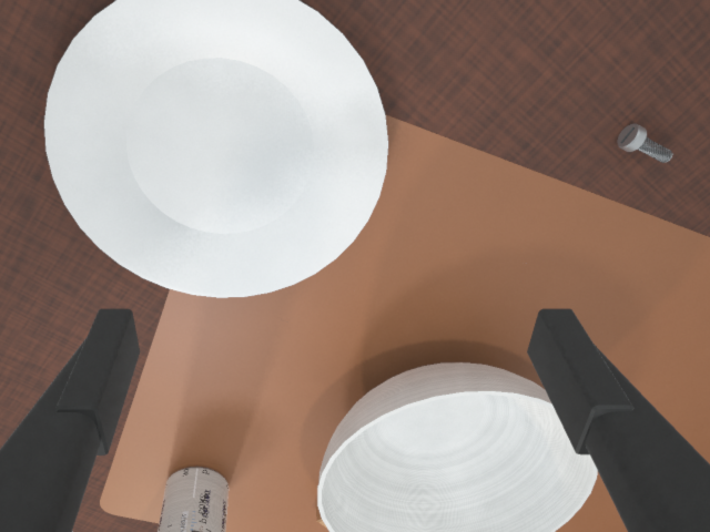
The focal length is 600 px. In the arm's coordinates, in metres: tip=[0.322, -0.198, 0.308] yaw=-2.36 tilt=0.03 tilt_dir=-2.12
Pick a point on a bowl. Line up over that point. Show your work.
Bowl: pixel (453, 457)
Going straight down, the gripper lands at: (300, 79)
Gap right in the image ~ 0.128 m
Gap up in the image ~ -0.310 m
Image right, in the arm's axes = (cos(yaw), sin(yaw)) = (cos(-2.36), sin(-2.36)) = (-0.710, -0.704)
Image up, in the arm's axes = (-sin(yaw), cos(yaw)) = (0.704, -0.710)
Move = gap right * image right + gap up * image up = 0.128 * (-0.710, -0.704) + (-0.310) * (0.704, -0.710) = (-0.309, 0.130) m
Goal = tip + move = (0.322, -0.198) + (-0.309, 0.130) = (0.013, -0.068) m
Length of the move = sqrt((-0.309)**2 + 0.130**2) = 0.335 m
Lined up to begin with (within 0.02 m)? 0.335 >= 0.02, so no
